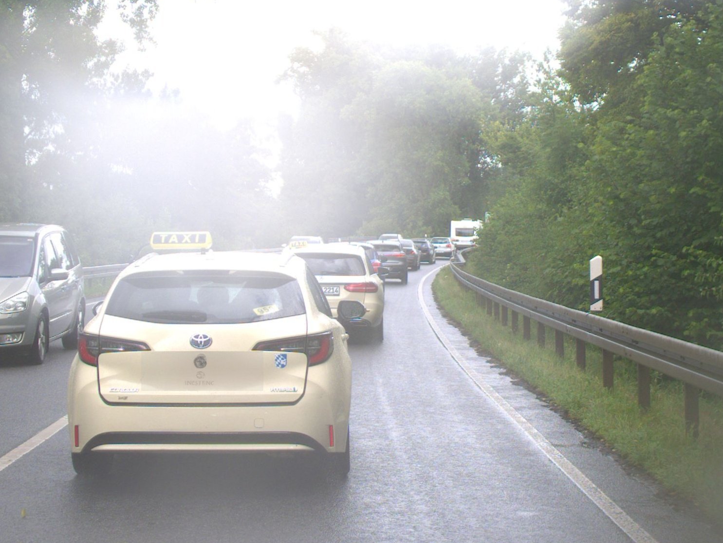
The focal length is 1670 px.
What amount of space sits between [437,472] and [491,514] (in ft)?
4.87

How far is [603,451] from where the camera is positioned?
12334 mm

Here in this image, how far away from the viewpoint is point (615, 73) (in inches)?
1139

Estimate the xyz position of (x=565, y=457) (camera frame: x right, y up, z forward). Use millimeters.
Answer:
(1453, -1320, 11940)

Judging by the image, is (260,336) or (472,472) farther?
(472,472)

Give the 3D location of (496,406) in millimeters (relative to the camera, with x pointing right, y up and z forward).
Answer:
(1286, -1270, 15891)

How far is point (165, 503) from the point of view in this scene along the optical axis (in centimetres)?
963

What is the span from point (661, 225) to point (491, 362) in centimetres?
329

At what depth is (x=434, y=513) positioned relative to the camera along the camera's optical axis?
9.51 meters

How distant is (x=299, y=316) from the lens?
37.7 ft

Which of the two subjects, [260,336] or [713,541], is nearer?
[713,541]

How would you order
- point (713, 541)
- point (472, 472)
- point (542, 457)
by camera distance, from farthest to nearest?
1. point (542, 457)
2. point (472, 472)
3. point (713, 541)

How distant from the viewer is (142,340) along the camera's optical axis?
9535 mm

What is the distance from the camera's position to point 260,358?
950 centimetres

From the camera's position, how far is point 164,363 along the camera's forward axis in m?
9.46

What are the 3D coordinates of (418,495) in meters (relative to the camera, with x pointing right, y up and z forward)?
(0.35, -1.35, 10.14)

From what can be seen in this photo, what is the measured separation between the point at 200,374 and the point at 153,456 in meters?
0.54

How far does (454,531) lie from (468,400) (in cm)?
674

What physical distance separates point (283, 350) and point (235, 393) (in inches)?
14.4

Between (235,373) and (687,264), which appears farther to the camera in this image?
(687,264)

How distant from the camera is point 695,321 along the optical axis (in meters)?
18.6

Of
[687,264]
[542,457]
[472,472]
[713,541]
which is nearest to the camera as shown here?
[713,541]

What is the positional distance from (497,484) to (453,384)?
7.47 metres
